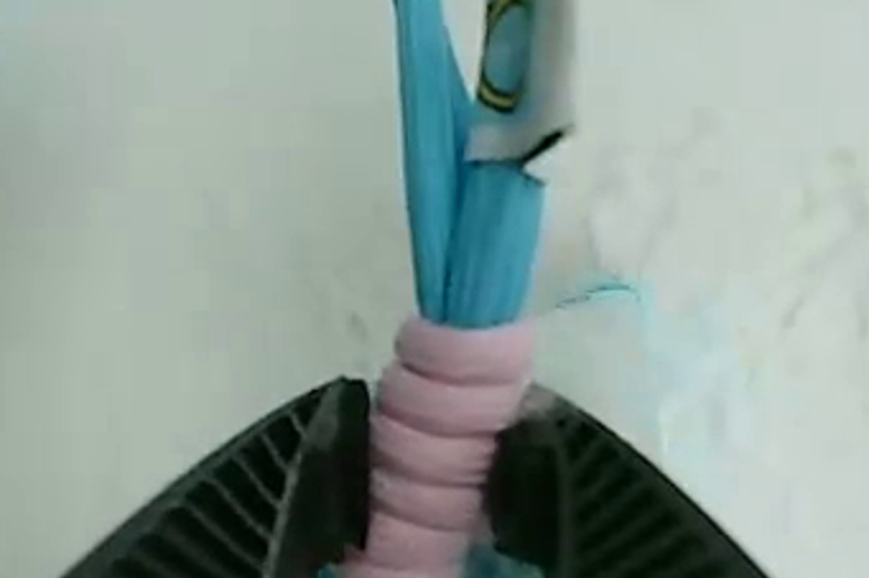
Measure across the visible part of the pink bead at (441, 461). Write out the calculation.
Real span ≈ 1.4 cm
Endpoints: (371, 440), (486, 476)
Apparent span = sqrt((486 - 371)^2 + (476 - 440)^2) = 121 px
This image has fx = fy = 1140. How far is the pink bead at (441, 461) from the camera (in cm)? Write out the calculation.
Depth = focal length * real span / apparent span = 1140 * 1.4 / 121 = 13.2 cm
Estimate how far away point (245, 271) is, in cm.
38.2
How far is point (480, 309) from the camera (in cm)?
13.2
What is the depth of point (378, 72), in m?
0.386
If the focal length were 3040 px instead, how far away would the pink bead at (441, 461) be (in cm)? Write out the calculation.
Depth = focal length * real span / apparent span = 3040 * 1.4 / 121 = 35.2 cm
